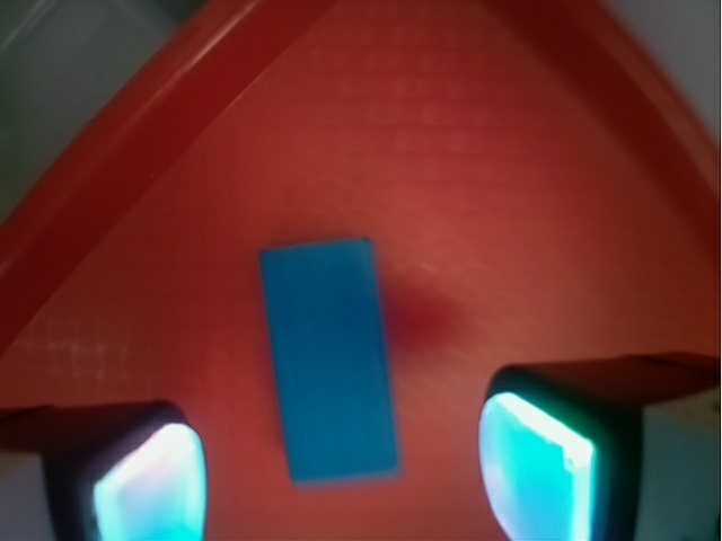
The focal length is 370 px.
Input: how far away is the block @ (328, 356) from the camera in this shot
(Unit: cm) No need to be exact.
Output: roughly 11 cm
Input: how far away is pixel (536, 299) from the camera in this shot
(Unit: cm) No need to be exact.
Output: roughly 13 cm
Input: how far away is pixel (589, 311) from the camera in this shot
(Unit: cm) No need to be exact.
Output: roughly 13 cm
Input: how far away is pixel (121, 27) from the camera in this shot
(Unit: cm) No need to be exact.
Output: roughly 14 cm
